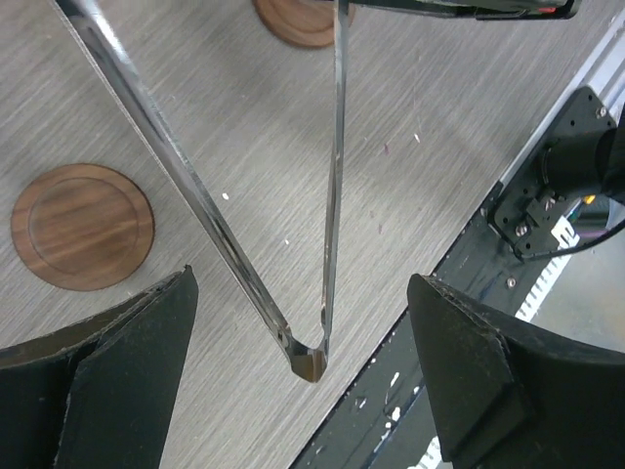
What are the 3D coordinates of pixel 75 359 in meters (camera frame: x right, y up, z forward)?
(-0.045, -0.023, 0.071)

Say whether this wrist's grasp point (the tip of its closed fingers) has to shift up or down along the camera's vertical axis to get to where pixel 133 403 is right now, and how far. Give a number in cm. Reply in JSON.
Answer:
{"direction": "down", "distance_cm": 2.3}

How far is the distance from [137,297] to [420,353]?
0.096 meters

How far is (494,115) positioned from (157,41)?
32.0 cm

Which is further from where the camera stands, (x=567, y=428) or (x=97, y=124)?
(x=97, y=124)

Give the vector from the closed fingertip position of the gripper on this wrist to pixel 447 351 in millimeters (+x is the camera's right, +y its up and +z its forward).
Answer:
(42, -15, -40)

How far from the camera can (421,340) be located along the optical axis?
0.134 metres

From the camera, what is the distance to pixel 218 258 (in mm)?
303

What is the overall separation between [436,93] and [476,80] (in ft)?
0.168

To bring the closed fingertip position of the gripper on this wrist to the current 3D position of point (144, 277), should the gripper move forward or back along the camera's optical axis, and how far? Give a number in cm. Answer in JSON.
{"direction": "forward", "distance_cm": 13.7}

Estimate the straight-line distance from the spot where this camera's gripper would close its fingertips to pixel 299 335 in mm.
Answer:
189

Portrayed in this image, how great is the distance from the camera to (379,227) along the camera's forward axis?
0.348 metres

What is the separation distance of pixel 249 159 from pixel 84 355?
250 mm

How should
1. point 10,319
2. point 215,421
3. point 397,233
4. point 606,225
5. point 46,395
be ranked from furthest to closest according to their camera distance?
1. point 606,225
2. point 397,233
3. point 215,421
4. point 10,319
5. point 46,395

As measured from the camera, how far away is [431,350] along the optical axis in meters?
0.124

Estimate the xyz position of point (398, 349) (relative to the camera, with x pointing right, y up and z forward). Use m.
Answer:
(0.079, -0.105, 0.356)

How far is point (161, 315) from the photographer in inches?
4.42

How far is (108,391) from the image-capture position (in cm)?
8.2

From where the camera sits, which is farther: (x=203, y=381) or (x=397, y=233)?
(x=397, y=233)

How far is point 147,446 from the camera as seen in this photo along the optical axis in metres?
0.103

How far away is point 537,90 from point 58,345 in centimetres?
47.5

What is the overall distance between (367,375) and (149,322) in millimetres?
280

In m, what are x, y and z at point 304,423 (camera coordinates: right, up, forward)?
(-0.008, -0.161, 0.329)

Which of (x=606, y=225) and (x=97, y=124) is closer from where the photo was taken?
(x=97, y=124)

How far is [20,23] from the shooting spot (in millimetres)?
259

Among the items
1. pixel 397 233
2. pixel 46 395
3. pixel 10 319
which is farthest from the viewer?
pixel 397 233

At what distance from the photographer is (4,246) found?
0.257 metres
